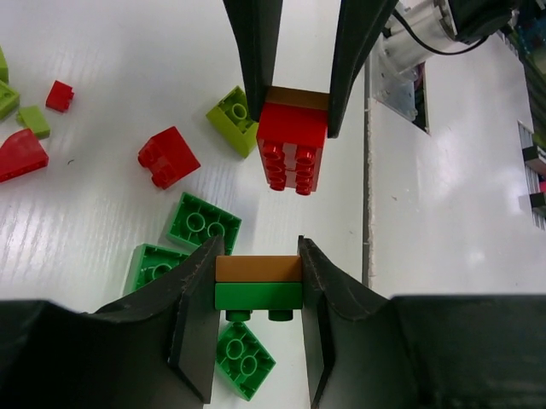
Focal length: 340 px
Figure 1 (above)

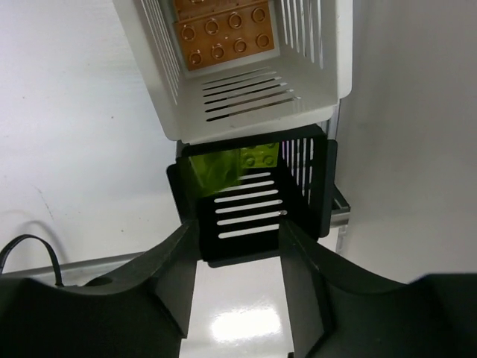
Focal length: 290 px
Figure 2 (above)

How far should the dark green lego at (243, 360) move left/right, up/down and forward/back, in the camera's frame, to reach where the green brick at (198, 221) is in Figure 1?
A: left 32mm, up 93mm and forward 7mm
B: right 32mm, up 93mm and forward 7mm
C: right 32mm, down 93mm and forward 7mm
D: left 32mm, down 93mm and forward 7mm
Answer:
A: left 32mm, up 93mm and forward 7mm
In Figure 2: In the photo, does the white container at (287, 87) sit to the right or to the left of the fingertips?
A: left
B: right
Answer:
B: right
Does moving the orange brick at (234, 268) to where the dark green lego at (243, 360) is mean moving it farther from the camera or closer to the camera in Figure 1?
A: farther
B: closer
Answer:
A: farther
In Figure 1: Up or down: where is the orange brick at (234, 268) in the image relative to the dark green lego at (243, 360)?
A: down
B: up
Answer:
B: up
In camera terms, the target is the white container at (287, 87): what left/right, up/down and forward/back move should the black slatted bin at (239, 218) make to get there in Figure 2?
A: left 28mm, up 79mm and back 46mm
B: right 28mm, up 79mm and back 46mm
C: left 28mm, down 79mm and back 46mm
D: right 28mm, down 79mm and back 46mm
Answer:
B: right 28mm, up 79mm and back 46mm
